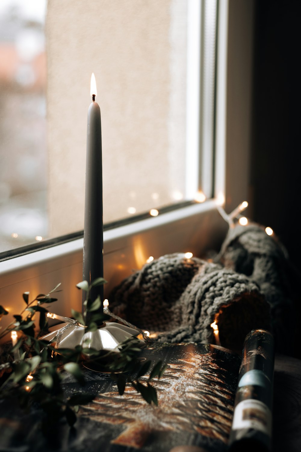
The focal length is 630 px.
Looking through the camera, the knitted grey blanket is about 773 millimeters away.
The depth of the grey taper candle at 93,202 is 665 millimeters.
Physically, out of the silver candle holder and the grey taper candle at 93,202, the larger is the grey taper candle.
